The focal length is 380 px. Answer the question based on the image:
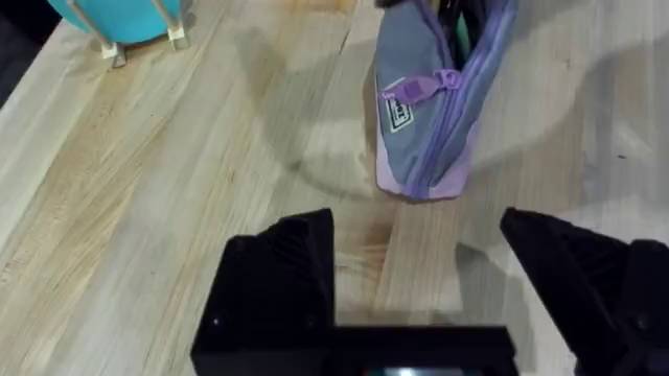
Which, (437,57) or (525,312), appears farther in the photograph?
(525,312)

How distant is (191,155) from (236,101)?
66 mm

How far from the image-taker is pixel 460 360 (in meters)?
0.085

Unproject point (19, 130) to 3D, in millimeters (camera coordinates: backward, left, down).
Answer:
(-370, 304, -60)

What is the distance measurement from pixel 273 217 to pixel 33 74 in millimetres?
306

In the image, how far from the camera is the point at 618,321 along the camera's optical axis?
0.100m

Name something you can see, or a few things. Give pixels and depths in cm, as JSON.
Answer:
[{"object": "green pen", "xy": [460, 26], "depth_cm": 32.8}, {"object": "bag", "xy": [418, 125], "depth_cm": 26.5}]

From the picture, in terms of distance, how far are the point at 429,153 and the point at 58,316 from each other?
31.3 centimetres

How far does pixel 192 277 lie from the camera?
1.003 feet

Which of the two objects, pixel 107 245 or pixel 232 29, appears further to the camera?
pixel 232 29

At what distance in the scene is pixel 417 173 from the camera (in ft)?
0.893

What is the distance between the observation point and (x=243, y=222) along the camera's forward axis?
0.319 m

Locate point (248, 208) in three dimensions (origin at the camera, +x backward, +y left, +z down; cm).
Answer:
(-32.3, 7.1, 1.4)

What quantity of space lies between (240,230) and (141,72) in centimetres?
20.3

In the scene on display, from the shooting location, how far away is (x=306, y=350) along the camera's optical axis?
3.71 inches

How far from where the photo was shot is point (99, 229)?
326mm

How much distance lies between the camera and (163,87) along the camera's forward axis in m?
0.376
